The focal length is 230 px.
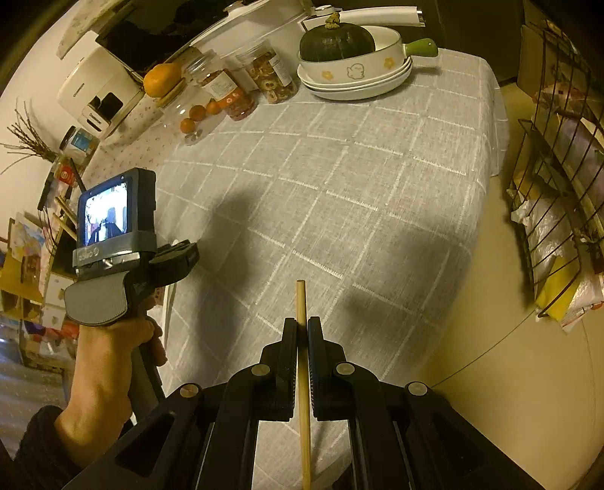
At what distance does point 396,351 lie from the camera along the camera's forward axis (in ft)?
0.548

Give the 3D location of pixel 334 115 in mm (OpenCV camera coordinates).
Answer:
(41, -201, 264)

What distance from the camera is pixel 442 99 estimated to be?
20.2 cm

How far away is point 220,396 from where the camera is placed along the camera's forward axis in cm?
6.8

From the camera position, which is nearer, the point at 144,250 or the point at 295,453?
the point at 144,250

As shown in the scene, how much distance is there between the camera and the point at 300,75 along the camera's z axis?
0.845 ft

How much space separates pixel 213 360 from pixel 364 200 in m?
0.236

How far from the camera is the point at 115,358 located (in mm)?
107

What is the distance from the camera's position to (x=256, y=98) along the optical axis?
356 mm

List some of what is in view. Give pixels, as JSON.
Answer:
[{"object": "wooden chopstick", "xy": [302, 339]}]

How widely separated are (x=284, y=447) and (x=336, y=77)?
41.6cm

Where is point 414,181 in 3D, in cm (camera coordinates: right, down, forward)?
(10.7, -8.2, 19.7)

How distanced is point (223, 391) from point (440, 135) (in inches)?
11.35

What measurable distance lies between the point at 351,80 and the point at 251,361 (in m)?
0.342

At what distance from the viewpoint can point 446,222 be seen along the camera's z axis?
175 millimetres

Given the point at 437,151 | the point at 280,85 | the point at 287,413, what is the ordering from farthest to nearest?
the point at 280,85
the point at 437,151
the point at 287,413

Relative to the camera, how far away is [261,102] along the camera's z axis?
34.9 centimetres
